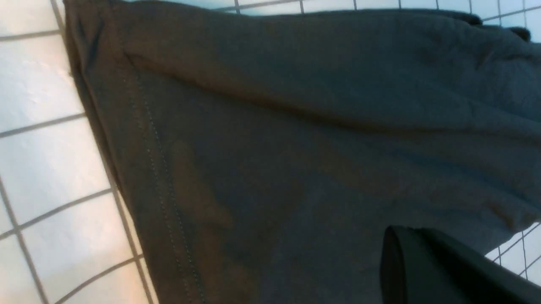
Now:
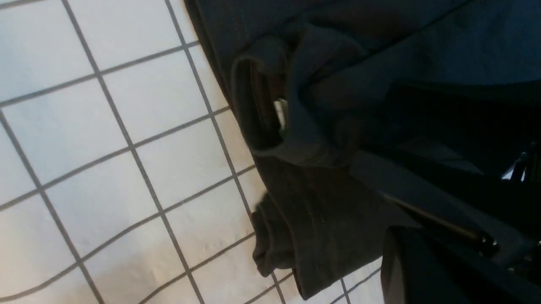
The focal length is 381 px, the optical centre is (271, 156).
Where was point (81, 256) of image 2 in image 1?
out of view
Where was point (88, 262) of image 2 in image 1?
out of view
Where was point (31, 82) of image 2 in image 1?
[70, 193]
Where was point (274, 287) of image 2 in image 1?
out of view
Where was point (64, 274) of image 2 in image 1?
out of view
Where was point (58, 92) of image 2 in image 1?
[94, 201]
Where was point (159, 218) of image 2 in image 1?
out of view
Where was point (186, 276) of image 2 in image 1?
out of view
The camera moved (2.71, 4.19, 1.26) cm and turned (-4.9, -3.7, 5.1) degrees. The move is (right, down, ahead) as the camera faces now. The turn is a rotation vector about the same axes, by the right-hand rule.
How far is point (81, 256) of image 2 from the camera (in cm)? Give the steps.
Match in image 1: out of view, so can't triangulate
Depth by eye ≈ 18.6 cm
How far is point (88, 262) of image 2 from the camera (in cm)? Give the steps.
Match in image 1: out of view, so can't triangulate
Depth by eye ≈ 18.8 cm
